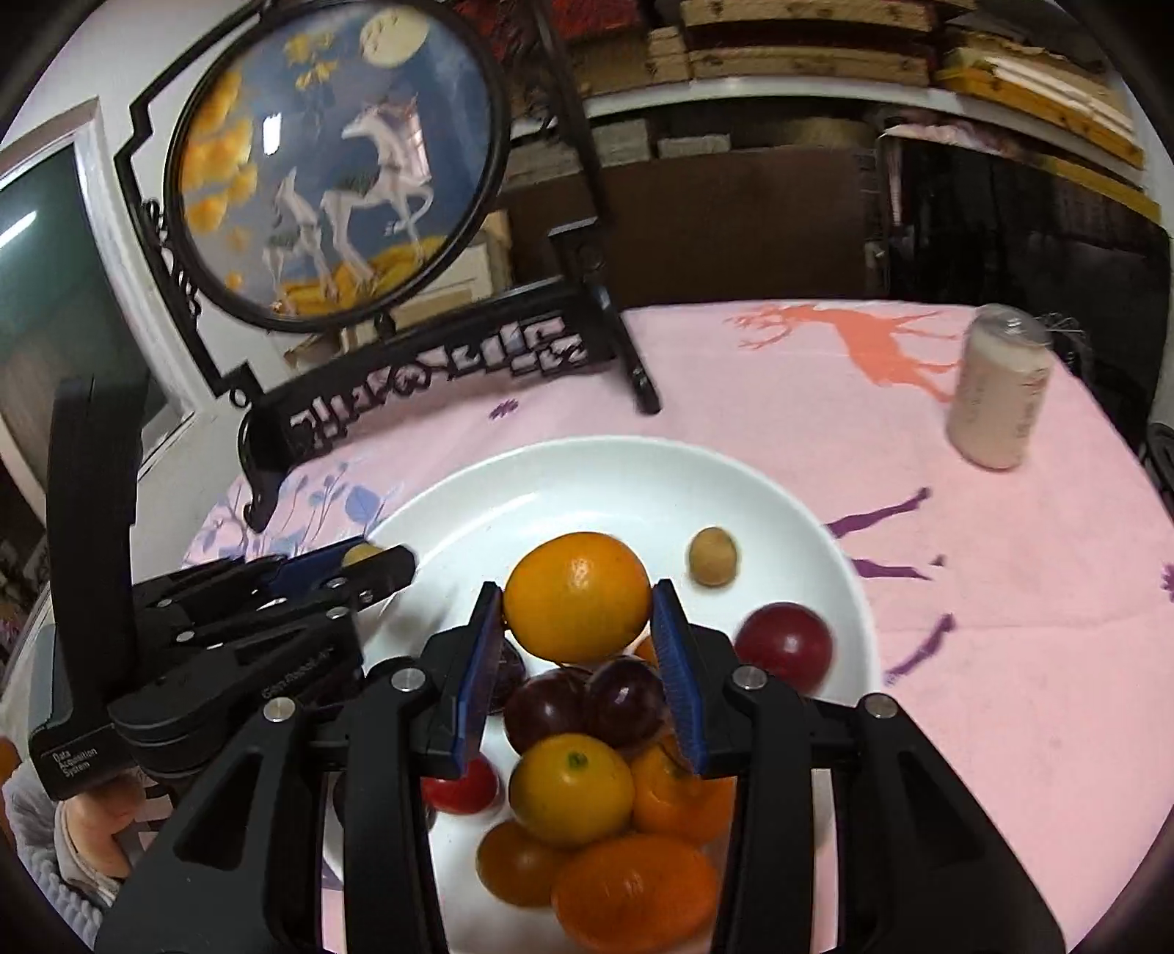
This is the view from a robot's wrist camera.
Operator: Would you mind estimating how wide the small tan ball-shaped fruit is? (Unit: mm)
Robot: Around 24 mm.
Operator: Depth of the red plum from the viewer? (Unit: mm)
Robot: Around 133 mm.
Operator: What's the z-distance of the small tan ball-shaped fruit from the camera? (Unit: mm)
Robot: Around 188 mm.
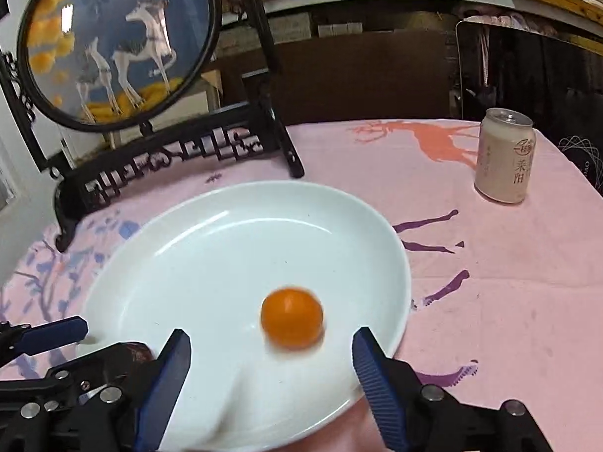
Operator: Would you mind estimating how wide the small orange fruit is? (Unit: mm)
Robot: Around 38 mm.
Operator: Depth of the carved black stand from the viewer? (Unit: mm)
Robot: Around 417 mm.
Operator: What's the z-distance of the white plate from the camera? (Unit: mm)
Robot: Around 269 mm.
